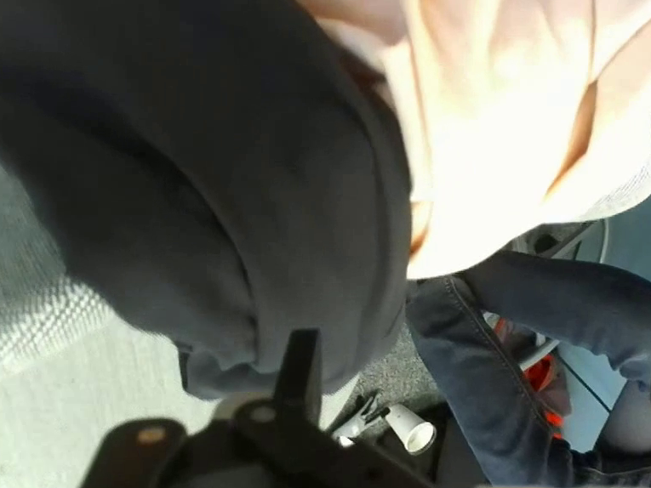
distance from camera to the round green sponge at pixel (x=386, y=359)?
I can't find the round green sponge in this picture.
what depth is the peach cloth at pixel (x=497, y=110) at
The camera depth at the peach cloth at pixel (x=497, y=110) is 7.6 inches.
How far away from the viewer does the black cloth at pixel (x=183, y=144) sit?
The photo places the black cloth at pixel (x=183, y=144) at a depth of 7.2 inches.
